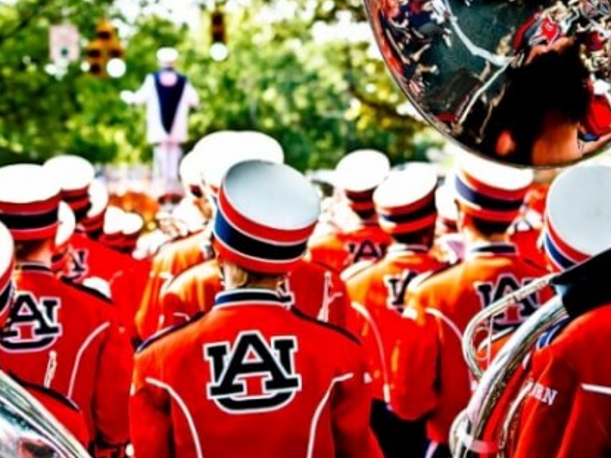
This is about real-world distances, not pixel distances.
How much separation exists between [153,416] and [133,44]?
18.1 meters

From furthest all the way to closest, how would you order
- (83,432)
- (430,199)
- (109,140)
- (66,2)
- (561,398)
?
(109,140)
(66,2)
(430,199)
(83,432)
(561,398)

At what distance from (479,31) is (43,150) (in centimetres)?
1847

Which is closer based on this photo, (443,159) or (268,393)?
(268,393)

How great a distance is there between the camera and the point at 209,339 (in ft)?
10.4

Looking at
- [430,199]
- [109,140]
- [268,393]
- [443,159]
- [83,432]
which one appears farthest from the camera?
[443,159]

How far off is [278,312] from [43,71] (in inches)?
632

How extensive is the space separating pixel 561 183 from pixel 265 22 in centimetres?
867

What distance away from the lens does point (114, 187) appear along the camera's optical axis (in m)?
19.6

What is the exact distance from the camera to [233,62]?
39.3 metres

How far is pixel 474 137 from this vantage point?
2.23 m

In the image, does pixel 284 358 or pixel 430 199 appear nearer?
pixel 284 358

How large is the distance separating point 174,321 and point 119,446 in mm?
653

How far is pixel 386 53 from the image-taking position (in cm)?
224

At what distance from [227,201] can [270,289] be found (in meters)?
0.31

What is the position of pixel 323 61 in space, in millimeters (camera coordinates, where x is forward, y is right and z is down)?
(39498, 603, -5784)

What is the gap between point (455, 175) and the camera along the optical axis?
16.6ft

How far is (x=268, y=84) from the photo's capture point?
41280mm

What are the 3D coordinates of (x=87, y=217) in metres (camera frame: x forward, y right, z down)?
(7.99, -1.54, -0.08)

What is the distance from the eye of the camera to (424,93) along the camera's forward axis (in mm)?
2229

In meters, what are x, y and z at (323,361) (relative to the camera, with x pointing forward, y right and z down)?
(3.22, 0.05, 0.37)

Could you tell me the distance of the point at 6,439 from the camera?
1.59m

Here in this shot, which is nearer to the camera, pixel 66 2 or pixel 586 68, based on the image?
pixel 586 68
